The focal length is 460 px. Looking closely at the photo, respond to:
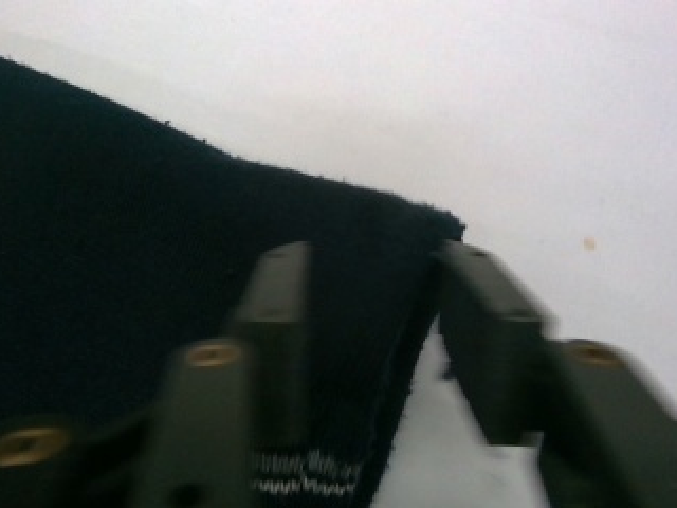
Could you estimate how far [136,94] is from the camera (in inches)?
7.39

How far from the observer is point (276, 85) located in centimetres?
18.7

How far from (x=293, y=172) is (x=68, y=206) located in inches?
2.90

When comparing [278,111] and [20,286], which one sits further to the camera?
[278,111]

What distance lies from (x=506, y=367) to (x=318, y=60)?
0.524 ft

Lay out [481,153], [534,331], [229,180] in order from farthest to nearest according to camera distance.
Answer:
[481,153], [229,180], [534,331]

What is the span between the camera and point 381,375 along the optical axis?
10.3 centimetres

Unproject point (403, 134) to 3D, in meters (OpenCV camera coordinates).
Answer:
(0.024, -0.045, 0.173)

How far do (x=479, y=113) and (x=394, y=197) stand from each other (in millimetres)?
65

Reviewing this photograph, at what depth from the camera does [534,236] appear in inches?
5.97

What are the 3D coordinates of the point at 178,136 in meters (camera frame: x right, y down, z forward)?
(-0.056, -0.041, 0.161)

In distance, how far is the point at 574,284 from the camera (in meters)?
0.143

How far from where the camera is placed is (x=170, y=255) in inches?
5.28

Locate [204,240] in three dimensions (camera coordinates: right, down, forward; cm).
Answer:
(-4.0, -0.4, 13.5)

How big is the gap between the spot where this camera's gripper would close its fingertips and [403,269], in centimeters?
1.1

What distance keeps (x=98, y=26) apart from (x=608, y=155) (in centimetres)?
22.3

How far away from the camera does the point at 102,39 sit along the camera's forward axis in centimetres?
20.4

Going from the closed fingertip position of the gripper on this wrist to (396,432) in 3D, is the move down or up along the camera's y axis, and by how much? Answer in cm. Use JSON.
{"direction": "down", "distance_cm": 3.9}

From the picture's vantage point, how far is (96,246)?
138mm

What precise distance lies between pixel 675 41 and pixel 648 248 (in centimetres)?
10.4

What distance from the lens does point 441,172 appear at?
0.540 feet

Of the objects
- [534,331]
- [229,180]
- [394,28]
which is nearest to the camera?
[534,331]

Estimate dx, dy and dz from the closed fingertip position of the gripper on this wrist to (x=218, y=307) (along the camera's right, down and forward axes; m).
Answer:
(-0.039, 0.008, 0.011)

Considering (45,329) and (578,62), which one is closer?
(45,329)

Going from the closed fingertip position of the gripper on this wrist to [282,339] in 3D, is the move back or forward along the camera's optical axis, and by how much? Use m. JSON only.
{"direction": "back", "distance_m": 0.040}

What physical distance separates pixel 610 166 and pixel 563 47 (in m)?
0.061

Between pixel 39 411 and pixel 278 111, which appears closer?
pixel 39 411
